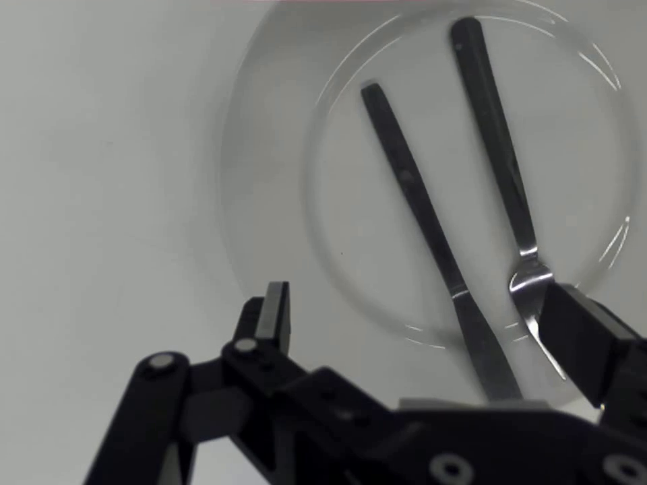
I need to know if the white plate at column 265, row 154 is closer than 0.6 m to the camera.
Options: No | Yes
Yes
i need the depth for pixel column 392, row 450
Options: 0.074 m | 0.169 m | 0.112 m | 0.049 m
0.074 m
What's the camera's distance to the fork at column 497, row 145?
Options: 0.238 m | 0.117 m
0.238 m
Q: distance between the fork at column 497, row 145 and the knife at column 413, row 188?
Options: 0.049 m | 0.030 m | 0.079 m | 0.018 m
0.049 m
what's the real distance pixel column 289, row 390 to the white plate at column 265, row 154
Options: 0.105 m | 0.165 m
0.165 m
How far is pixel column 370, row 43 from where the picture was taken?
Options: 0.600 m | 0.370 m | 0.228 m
0.228 m
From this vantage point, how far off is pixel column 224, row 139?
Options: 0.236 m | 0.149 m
0.236 m
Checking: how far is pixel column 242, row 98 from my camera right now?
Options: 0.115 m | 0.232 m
0.232 m
